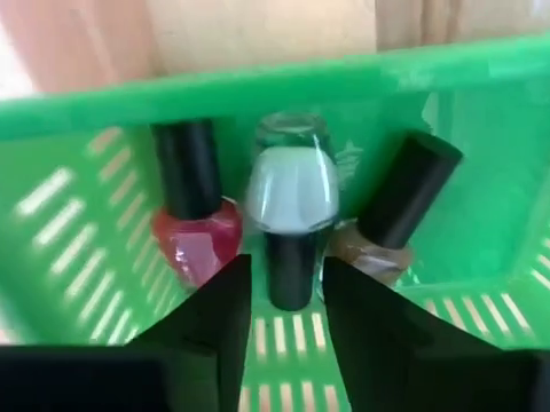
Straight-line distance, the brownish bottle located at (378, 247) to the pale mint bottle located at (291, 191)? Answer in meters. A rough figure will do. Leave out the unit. 0.04
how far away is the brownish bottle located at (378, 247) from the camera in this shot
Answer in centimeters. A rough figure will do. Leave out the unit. 11
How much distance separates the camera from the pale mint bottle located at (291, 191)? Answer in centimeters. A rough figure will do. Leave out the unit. 10
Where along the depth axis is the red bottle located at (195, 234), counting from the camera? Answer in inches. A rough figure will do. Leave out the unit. 4
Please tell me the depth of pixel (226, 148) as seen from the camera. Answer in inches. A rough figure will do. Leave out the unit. 4
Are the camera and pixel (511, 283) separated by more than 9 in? no
